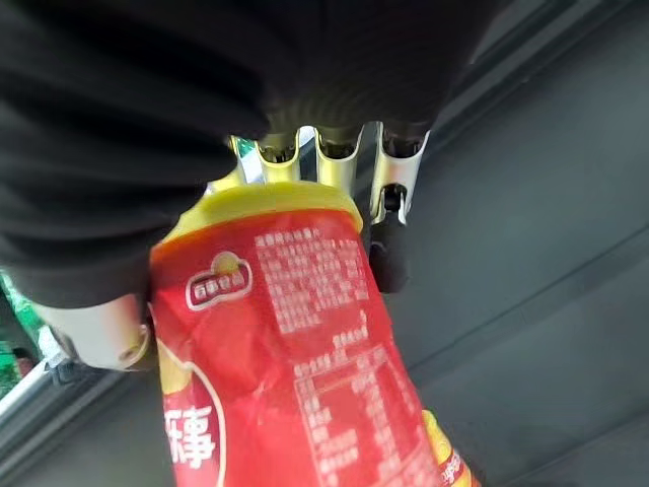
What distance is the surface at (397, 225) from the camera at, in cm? 13.6
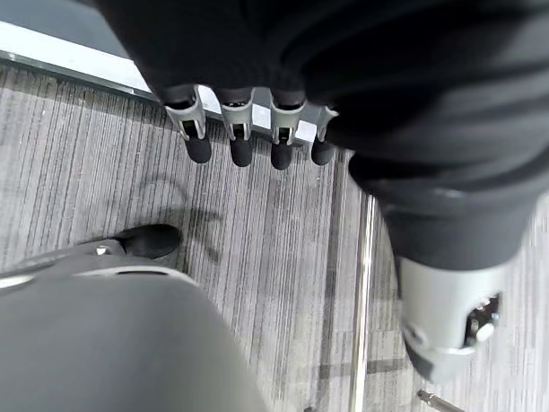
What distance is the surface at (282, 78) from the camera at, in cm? 7.2
